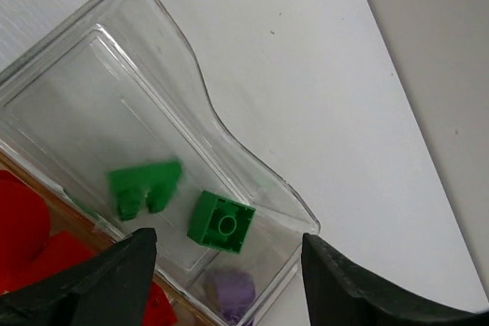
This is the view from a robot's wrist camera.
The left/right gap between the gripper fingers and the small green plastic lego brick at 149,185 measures 49 millimetres left.
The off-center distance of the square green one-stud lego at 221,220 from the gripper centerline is 7 millimetres left.
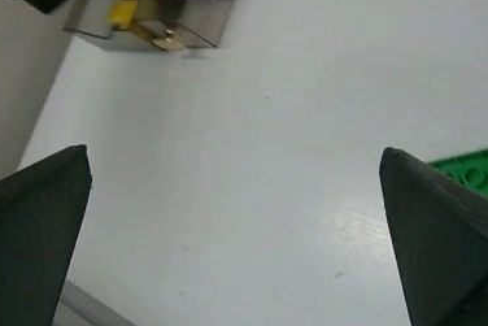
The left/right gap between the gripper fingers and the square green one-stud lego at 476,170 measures 150 millimetres right.
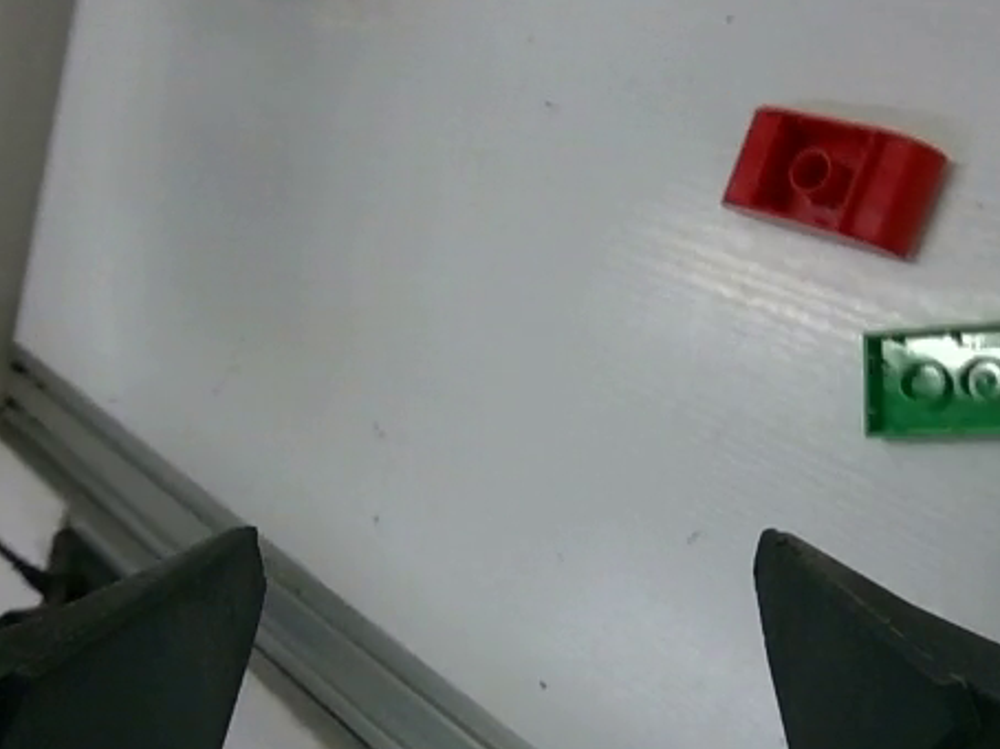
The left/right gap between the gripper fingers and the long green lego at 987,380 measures 129 millimetres right.
